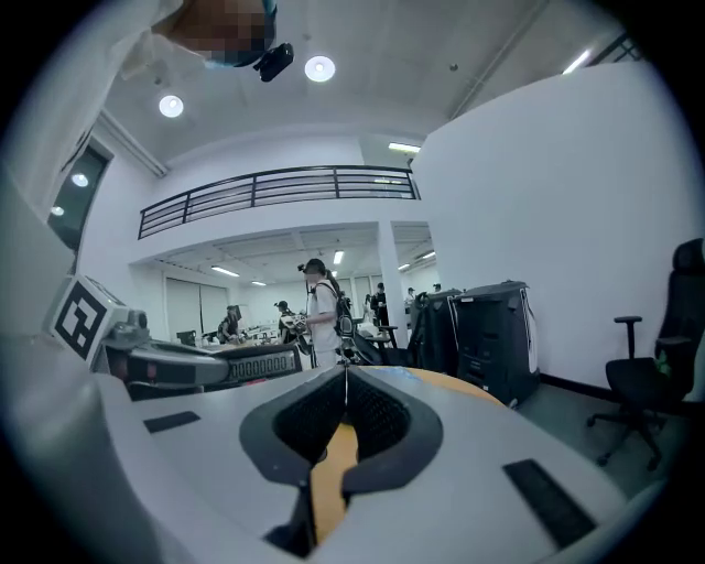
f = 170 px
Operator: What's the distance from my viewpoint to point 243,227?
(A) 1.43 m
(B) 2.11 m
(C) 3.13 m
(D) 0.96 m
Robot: (B) 2.11 m
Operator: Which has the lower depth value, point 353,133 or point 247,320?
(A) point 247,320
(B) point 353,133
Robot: (B) point 353,133
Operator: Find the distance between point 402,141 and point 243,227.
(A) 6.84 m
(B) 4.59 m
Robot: (B) 4.59 m
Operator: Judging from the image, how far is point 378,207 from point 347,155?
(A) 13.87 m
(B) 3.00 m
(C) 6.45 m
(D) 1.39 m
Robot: (D) 1.39 m
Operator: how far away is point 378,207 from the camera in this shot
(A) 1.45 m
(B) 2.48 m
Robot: (B) 2.48 m
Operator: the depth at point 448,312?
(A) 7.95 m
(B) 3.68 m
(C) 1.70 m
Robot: (C) 1.70 m
